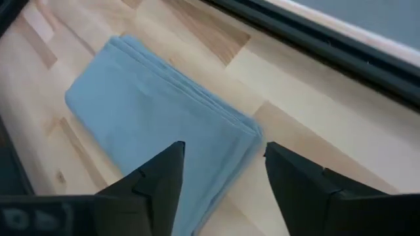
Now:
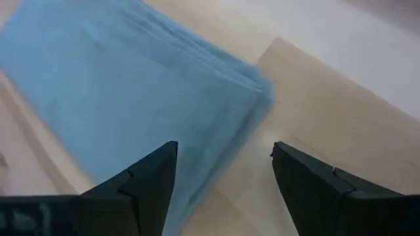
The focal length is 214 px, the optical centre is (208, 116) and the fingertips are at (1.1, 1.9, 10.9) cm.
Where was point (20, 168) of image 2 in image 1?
[76, 183]
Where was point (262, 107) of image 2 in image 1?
[257, 146]
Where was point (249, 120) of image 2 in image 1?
[249, 153]
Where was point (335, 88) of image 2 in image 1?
[304, 136]
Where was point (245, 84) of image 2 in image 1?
[245, 130]
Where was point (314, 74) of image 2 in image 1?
[290, 126]
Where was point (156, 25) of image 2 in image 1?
[188, 88]
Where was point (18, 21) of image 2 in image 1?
[87, 76]
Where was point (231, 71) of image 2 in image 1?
[237, 121]
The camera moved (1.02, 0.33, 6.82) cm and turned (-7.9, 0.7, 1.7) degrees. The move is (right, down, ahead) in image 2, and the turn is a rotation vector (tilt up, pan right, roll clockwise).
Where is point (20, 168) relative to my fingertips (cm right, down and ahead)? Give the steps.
Match in image 1: (76, 183)
Lens distortion: small
Corrected for the turn = (76, 183) rotated by (7.9, -0.7, -1.7) degrees = (78, 156)
Parallax in x = 78 - 20 = 58 px
Pixels from centre = 78 - 208 = -130 px
Depth = (focal length * move right - pixels from centre * move ahead) / parallax = (214 * 1.02 - (-130) * 6.82) / 58 = (218.28 - (-886.6)) / 58 = 1104.88 / 58 = 19.0 cm
Right of the camera: about -16.9 cm
Down from the camera: about 4.8 cm
From the fingertips = (right, down, depth) - fingertips = (-16.9, 4.8, 19.0) - (1.1, 1.9, 10.9) = (-18.0, 2.9, 8.1) cm
Between the fingers? no
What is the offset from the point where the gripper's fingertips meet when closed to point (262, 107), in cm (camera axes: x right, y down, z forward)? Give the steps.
Match in image 1: (257, 146)
Lens distortion: small
Corrected for the turn = (257, 146) rotated by (7.9, -0.7, -1.7) degrees = (254, 115)
Parallax in x = 254 - 262 = -8 px, too small to triangulate
Depth: about 11.3 cm
Right of the camera = (x - centre x) * depth / focal length = (262 - 208) * 11.3 / 214 = 2.9 cm
Down from the camera = (y - centre y) * depth / focal length = (107 - 116) * 11.3 / 214 = -0.5 cm
From the fingertips = (right, down, depth) - fingertips = (2.9, -0.5, 11.3) - (1.1, 1.9, 10.9) = (1.8, -2.4, 0.4) cm
Between the fingers? no
